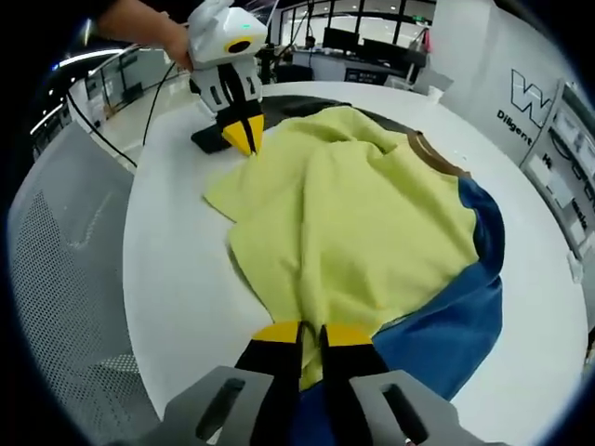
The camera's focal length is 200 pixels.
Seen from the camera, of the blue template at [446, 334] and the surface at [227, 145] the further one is the surface at [227, 145].
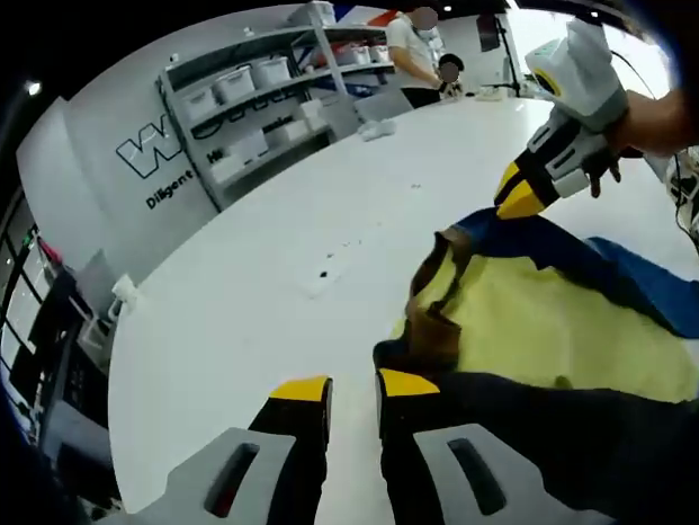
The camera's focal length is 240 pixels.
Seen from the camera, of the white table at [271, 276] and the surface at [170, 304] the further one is the surface at [170, 304].
